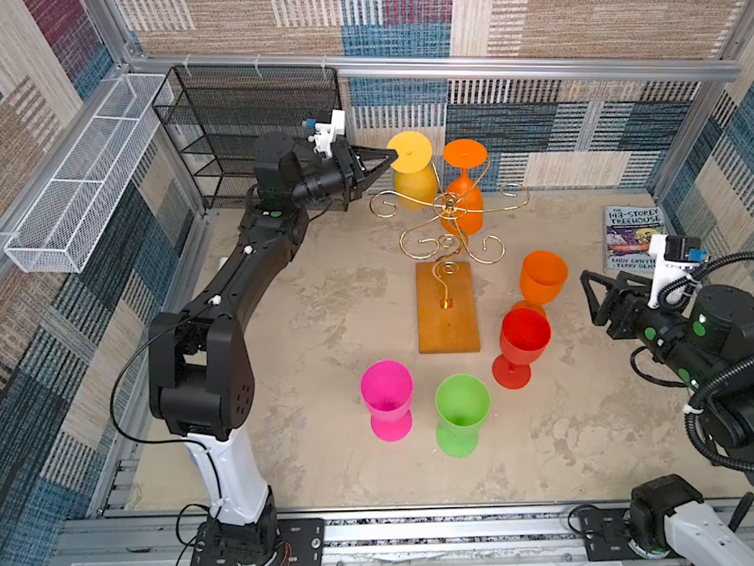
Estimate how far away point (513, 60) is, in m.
0.992
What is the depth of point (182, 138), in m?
1.120
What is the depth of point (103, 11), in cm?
85.9
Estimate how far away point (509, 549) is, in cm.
74.9
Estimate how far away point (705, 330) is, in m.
0.493
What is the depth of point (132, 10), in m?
0.888
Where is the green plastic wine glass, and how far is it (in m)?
(463, 402), 0.811 m
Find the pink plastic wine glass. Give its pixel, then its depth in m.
(387, 386), 0.811 m
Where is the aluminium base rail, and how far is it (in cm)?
(514, 559), 74.2 cm
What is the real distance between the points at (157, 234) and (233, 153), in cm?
25.7
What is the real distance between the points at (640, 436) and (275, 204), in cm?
74.4
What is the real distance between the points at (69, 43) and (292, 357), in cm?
67.5
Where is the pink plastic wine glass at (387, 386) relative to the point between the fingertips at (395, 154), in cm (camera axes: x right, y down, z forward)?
-1.5, 38.7, 2.9
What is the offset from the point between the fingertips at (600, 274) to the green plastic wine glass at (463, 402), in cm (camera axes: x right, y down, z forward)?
-18.4, 22.5, 12.1
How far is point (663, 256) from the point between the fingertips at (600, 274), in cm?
11.5
